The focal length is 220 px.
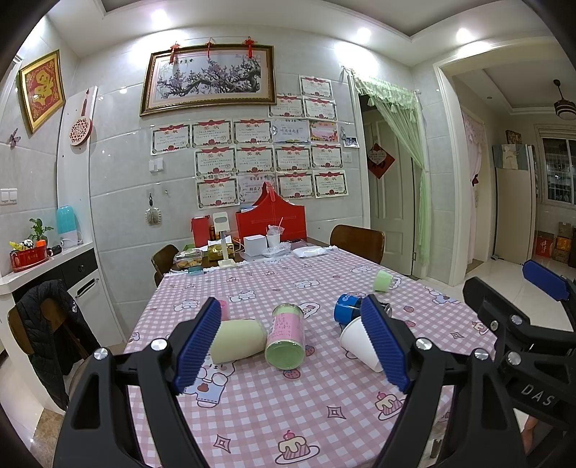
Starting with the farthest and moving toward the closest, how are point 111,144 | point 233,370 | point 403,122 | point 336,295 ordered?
1. point 403,122
2. point 111,144
3. point 336,295
4. point 233,370

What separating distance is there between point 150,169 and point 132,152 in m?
0.201

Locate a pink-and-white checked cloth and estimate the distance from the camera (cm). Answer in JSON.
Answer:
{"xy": [259, 403], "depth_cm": 26.6}

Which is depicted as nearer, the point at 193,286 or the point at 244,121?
the point at 193,286

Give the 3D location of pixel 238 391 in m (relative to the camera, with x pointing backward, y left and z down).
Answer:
(-0.291, 0.082, 0.242)

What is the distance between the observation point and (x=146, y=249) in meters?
1.280

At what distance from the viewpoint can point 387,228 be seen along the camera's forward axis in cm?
248.1

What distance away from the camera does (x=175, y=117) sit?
3.915 ft

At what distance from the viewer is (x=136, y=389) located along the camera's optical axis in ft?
0.831

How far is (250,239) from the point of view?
3.601 feet

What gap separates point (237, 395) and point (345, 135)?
71.28 inches

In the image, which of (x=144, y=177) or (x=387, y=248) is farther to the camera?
(x=387, y=248)

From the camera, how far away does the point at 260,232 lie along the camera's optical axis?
1307 mm

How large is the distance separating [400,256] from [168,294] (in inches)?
97.17

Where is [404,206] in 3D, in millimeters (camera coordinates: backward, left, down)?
(-2264, -1306, -390)

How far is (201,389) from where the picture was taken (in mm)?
288

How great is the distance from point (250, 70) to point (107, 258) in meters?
1.714

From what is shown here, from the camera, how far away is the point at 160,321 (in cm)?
49.8
